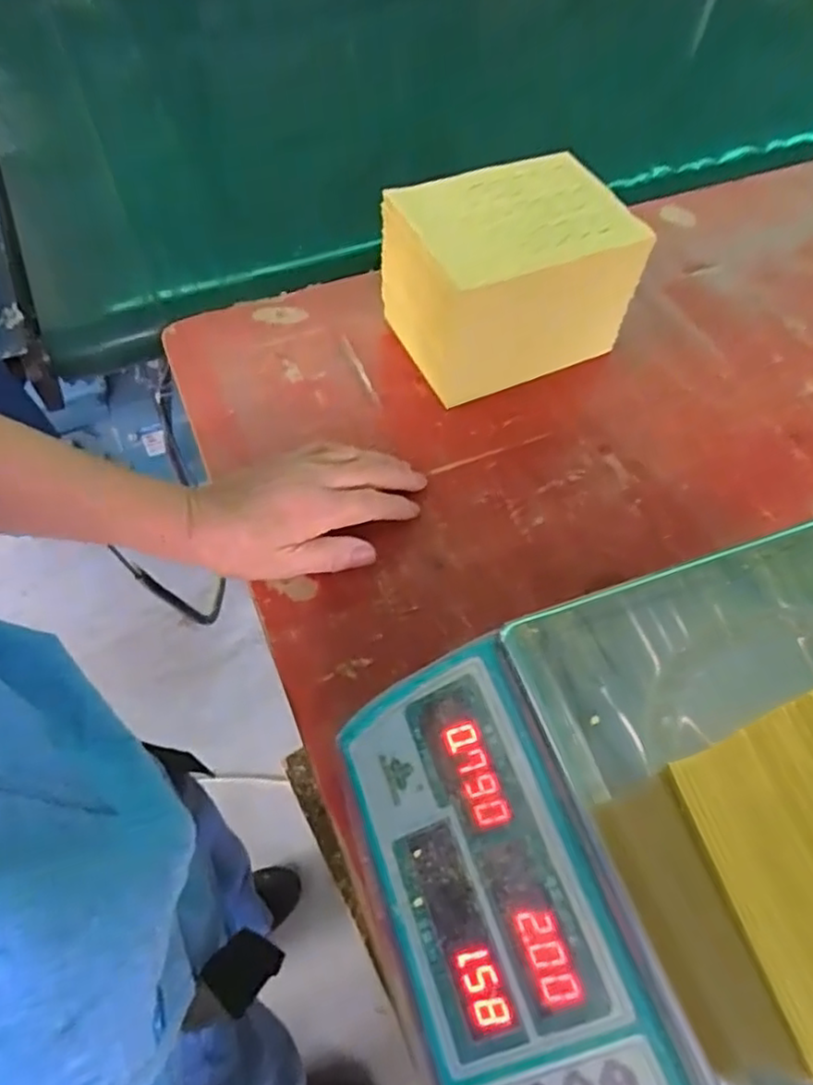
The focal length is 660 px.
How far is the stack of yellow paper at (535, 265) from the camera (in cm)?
52.4
